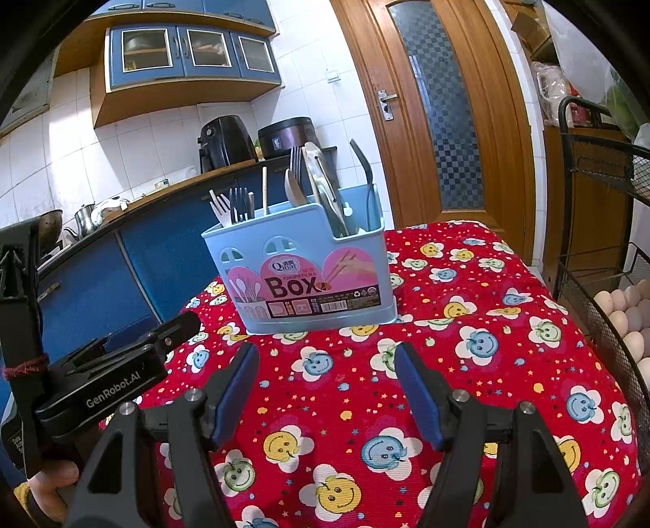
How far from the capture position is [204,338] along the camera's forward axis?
0.992 ft

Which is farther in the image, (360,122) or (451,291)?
(360,122)

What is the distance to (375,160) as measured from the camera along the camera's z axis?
1282 mm

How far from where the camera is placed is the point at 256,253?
238 millimetres

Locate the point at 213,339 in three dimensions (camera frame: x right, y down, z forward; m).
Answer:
(-0.144, 0.074, 0.292)

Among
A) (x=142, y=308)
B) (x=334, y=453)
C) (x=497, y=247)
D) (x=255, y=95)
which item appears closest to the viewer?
(x=334, y=453)

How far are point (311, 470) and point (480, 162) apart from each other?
140.2 cm

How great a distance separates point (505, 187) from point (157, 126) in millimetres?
1832

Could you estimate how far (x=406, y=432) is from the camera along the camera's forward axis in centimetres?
13.9

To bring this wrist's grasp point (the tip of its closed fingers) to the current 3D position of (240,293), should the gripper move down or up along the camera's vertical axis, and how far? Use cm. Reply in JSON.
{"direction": "up", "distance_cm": 2.3}

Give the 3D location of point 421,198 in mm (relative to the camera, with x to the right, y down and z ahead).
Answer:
(531, -465, 1258)

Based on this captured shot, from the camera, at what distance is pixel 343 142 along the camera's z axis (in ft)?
4.262

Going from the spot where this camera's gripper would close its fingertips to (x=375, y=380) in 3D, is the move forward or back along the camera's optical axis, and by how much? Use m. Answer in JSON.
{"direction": "forward", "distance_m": 0.062}

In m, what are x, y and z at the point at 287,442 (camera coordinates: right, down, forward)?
(-0.028, 0.119, 0.155)

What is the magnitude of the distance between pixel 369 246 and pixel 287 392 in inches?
5.85

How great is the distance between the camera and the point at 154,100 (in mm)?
715

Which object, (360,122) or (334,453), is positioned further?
(360,122)

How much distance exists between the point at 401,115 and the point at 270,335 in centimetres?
129.7

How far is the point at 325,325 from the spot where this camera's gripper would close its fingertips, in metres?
0.138

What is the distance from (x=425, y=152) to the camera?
1.109 meters

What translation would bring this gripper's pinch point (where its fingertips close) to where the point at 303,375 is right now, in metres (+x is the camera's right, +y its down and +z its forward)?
(-0.021, 0.048, 0.084)

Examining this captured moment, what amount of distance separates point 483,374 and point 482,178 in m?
1.282

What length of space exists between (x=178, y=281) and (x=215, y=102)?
1.231 meters

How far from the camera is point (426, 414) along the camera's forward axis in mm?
71

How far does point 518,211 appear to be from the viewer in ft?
3.303

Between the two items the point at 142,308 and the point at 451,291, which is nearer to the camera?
the point at 451,291

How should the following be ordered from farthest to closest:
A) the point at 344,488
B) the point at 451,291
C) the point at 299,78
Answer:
the point at 299,78
the point at 451,291
the point at 344,488
